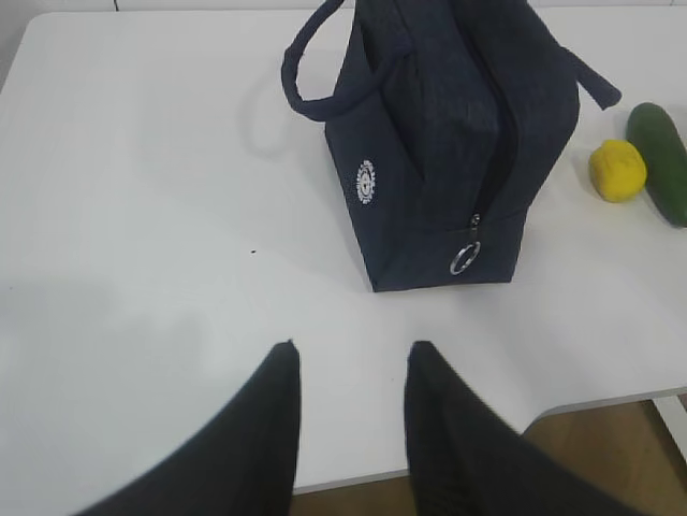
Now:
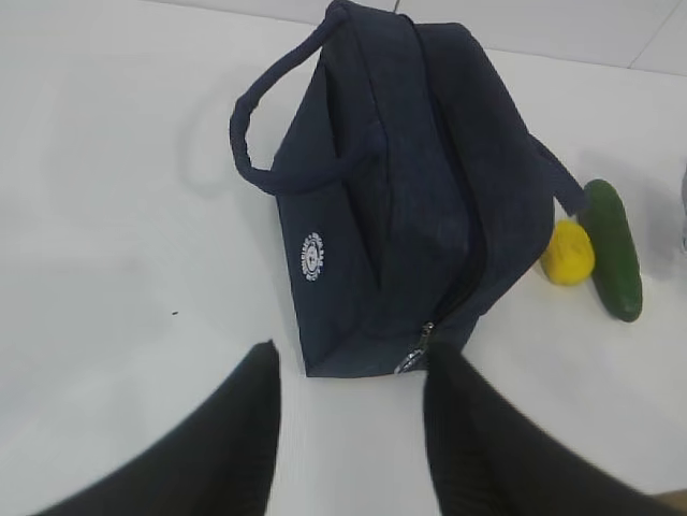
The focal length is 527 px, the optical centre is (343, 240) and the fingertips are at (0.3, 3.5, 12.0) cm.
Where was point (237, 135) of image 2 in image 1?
[288, 81]
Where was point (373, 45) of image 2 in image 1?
out of view
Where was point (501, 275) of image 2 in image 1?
[536, 153]
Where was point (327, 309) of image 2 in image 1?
[383, 221]
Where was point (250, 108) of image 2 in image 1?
[297, 57]
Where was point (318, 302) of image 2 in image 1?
[375, 221]
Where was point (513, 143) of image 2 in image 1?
[533, 39]
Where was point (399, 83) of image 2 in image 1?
[422, 5]
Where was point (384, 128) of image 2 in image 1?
[410, 33]
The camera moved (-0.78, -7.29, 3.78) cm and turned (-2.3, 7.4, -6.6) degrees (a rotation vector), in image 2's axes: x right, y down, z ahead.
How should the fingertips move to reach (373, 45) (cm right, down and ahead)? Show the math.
Same point in image 1: out of view, so can't triangulate
Estimated depth ≈ 32.2 cm
Right of the camera = (x - centre x) · depth / focal length = (373 - 343) · 32.2 / 527 = 1.8 cm
Down from the camera = (y - centre y) · depth / focal length = (45 - 240) · 32.2 / 527 = -11.9 cm
Offset = (right, down, depth) - fingertips = (1.8, -11.9, 32.2) - (0.3, 3.5, 12.0) = (1.5, -15.4, 20.2) cm
Would closing now pinch that exact spot? no
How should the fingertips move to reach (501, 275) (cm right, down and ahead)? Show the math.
Same point in image 1: (536, 153)
Lens distortion: small
Corrected for the turn = (536, 153) rotated by (2.3, -7.4, 6.6) degrees = (472, 153)
Shift in y = 153 - 275 = -122 px
Pixels from centre = 153 - 240 = -87 px
Depth = (focal length · move down - pixels from centre · move ahead) / shift = (527 · (-7.29) - (-87) · 3.78) / (-122) = (-3841.83 - (-328.86)) / (-122) = -3512.97 / (-122) = 28.8 cm
Right of the camera = (x - centre x) · depth / focal length = (501 - 343) · 28.8 / 527 = 8.6 cm
Down from the camera = (y - centre y) · depth / focal length = (275 - 240) · 28.8 / 527 = 1.9 cm
Offset = (right, down, depth) - fingertips = (8.6, 1.9, 28.8) - (0.3, 3.5, 12.0) = (8.3, -1.6, 16.8) cm
Would closing now pinch that exact spot? no
